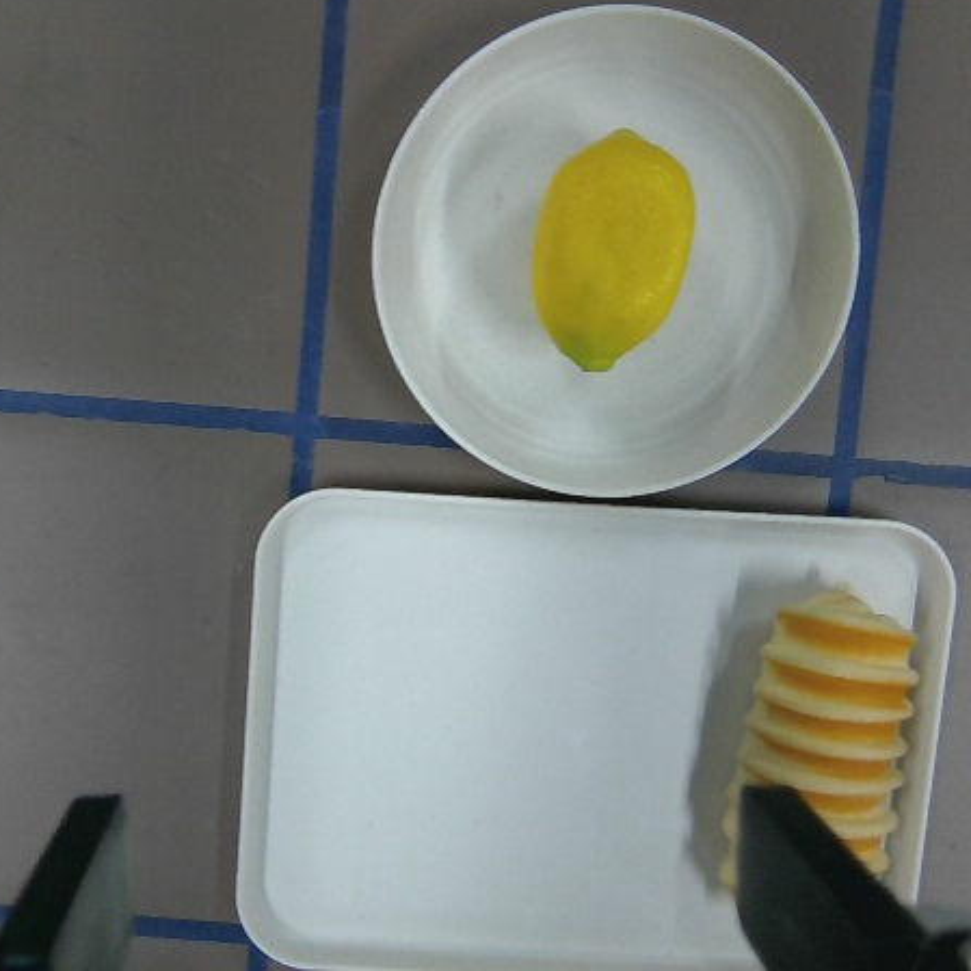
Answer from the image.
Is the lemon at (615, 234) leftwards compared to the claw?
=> No.
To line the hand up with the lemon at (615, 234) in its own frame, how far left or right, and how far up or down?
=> Right by 3.4 inches / up by 4.5 inches.
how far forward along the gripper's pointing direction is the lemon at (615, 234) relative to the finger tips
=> 9.1 inches.
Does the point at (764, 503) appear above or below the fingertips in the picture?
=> Above.
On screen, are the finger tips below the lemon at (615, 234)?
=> Yes.
